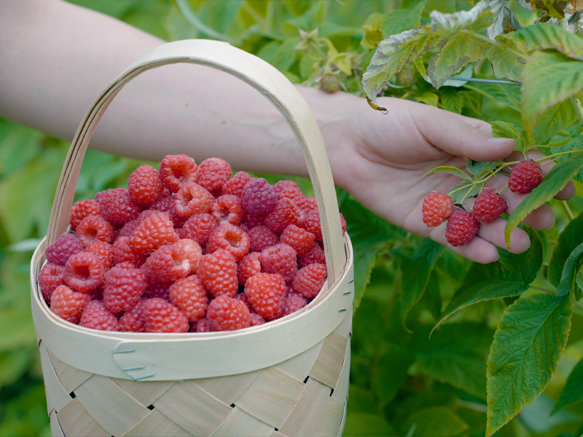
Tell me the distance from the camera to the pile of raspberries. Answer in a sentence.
The camera is separated from the pile of raspberries by 0.350 meters.
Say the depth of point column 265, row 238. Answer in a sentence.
As far as I can tell, point column 265, row 238 is 0.386 meters from the camera.
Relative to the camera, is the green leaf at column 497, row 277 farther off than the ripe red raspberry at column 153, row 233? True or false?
true
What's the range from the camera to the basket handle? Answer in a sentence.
In this image, the depth of the basket handle is roughly 0.309 meters.
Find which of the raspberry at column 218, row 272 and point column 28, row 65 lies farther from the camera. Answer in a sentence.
For the raspberry at column 218, row 272 versus point column 28, row 65, the deeper object is point column 28, row 65.
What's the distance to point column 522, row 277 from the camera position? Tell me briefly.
Point column 522, row 277 sits 0.403 meters from the camera.
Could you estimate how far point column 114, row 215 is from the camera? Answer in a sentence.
Point column 114, row 215 has a depth from the camera of 0.395 meters.
